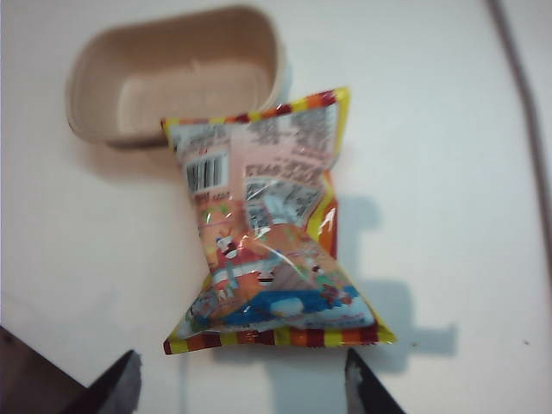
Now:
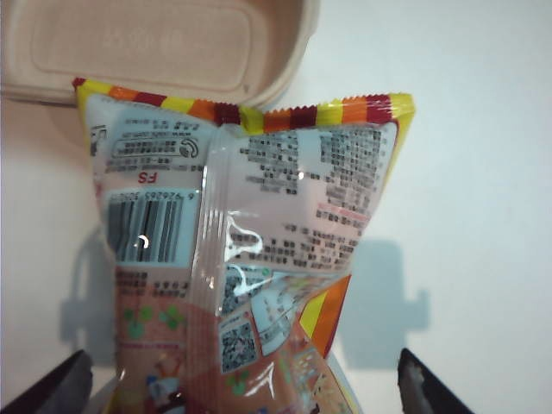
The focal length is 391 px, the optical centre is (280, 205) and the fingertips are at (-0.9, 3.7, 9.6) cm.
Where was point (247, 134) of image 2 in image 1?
[251, 123]
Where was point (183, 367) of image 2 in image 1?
[232, 230]
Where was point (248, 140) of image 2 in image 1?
[250, 124]
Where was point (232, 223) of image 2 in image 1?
[246, 162]
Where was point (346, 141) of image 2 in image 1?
[305, 116]
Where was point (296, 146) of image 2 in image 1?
[275, 122]
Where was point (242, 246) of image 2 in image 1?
[252, 170]
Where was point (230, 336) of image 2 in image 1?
[252, 211]
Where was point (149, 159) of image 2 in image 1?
[202, 144]
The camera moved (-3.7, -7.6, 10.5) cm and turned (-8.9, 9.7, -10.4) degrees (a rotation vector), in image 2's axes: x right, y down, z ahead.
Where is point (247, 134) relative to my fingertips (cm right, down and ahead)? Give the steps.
Match in image 1: (251, 123)
Lens distortion: small
Corrected for the turn = (251, 123) rotated by (8.9, -9.7, 10.4) degrees = (203, 44)
Parallax in y = 44 - 134 = -90 px
Pixels from centre = 44 - 205 = -161 px
Depth = (focal length × move down - pixels from centre × move ahead) / parallax = (391 × (-7.6) - (-161) × 10.5) / (-90) = (-2971.6 - (-1690.5)) / (-90) = -1281.1 / (-90) = 14.2 cm
Right of the camera = (x - centre x) × depth / focal length = (247 - 280) × 14.2 / 391 = -1.2 cm
Down from the camera = (y - centre y) × depth / focal length = (134 - 205) × 14.2 / 391 = -2.6 cm
From the fingertips = (right, down, depth) - fingertips = (-1.2, -2.6, 14.2) - (-0.9, 3.7, 9.6) = (-0.3, -6.3, 4.6) cm
Is that point where the fingertips would close? no
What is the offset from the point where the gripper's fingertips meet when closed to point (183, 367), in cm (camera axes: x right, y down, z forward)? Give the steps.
Match in image 1: (232, 230)
Lens distortion: small
Corrected for the turn = (232, 230) rotated by (8.9, -9.7, 10.4) degrees = (164, 153)
Parallax in y = 153 - 367 = -214 px
Pixels from centre = 153 - 205 = -52 px
Depth = (focal length × move down - pixels from centre × move ahead) / parallax = (391 × (-7.6) - (-52) × 10.5) / (-214) = (-2971.6 - (-546)) / (-214) = -2425.6 / (-214) = 11.3 cm
Right of the camera = (x - centre x) × depth / focal length = (183 - 280) × 11.3 / 391 = -2.8 cm
Down from the camera = (y - centre y) × depth / focal length = (367 - 205) × 11.3 / 391 = 4.7 cm
From the fingertips = (right, down, depth) - fingertips = (-2.8, 4.7, 11.3) - (-0.9, 3.7, 9.6) = (-1.9, 1.0, 1.7) cm
Is that point where the fingertips would close? maybe
